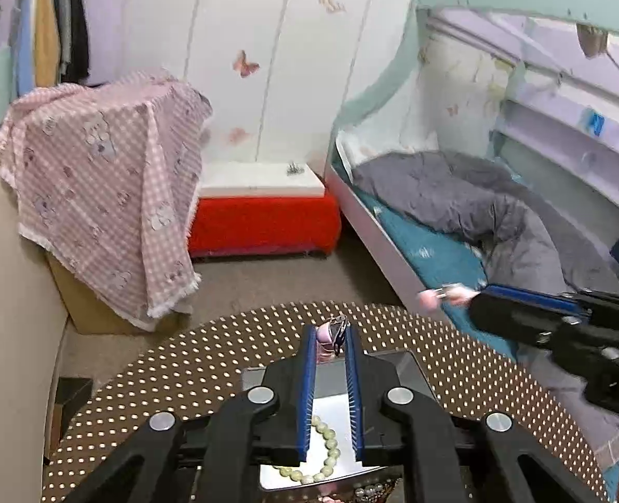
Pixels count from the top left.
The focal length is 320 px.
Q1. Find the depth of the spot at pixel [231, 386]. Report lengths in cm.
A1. ~27 centimeters

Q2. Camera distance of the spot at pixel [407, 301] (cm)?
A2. ~104 centimeters

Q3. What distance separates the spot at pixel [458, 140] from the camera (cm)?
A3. ~179 centimeters

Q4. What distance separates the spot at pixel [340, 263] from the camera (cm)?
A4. ~163 centimeters

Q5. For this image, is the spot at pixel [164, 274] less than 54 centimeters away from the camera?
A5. No

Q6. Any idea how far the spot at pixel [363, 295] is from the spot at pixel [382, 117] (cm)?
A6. ~94 centimeters

